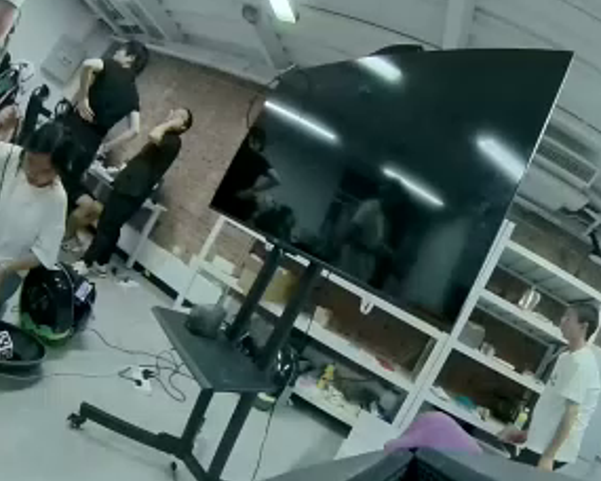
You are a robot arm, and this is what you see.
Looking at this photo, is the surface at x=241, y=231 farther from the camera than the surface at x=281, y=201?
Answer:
yes
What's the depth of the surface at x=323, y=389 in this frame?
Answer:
It's about 7.6 feet away.
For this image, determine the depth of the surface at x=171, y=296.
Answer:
It's roughly 11.5 feet from the lens.
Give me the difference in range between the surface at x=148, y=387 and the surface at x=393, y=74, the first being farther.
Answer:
The surface at x=148, y=387 sits 2.3 feet further back.
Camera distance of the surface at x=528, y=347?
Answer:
The surface at x=528, y=347 sits about 7.3 feet away.
